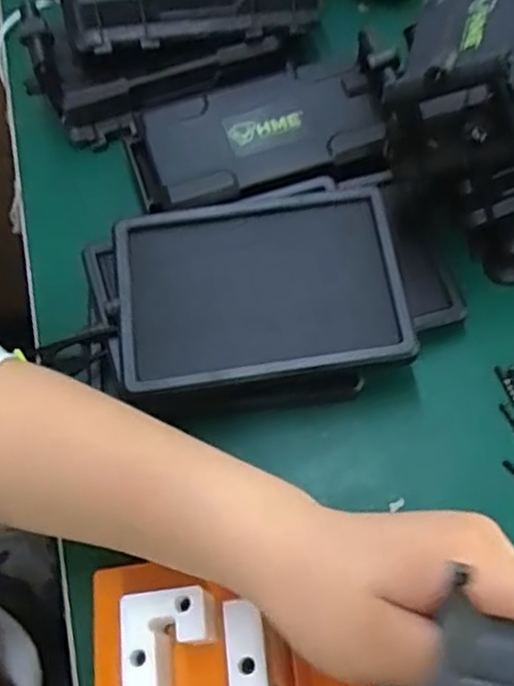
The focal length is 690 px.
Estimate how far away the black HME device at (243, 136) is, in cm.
45.8
